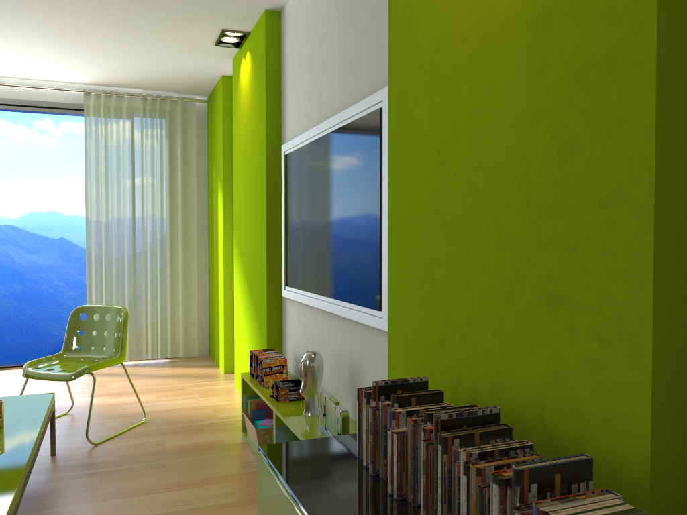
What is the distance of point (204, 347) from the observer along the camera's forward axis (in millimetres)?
6113

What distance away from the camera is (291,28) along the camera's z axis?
3546 mm

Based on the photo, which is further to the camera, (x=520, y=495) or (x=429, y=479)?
(x=429, y=479)

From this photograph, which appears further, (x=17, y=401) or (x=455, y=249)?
(x=17, y=401)

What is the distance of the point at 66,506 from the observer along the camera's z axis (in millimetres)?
2664

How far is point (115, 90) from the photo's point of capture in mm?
5737

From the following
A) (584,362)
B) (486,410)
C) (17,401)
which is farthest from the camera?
(17,401)

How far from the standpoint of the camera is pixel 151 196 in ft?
18.8

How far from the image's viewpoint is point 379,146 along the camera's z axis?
2317mm

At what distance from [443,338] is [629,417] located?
680 millimetres

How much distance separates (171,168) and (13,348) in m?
7.23

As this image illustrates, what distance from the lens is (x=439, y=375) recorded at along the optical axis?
1.77m

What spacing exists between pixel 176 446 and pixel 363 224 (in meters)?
1.88

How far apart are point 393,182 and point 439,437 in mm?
1030

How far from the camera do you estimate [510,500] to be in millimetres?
1014

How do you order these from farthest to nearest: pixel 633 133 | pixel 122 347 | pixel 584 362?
1. pixel 122 347
2. pixel 584 362
3. pixel 633 133

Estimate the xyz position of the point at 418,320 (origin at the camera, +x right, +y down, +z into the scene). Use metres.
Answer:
(0.24, 0.20, 1.88)

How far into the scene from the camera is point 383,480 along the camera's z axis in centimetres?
152

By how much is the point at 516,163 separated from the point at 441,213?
37 cm

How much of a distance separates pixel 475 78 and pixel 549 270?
578 mm

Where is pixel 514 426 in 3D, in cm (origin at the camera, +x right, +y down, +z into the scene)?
(41, 41, 144)

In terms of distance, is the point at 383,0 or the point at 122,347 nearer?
the point at 383,0

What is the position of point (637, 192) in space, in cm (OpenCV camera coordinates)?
(54, -12, 109)
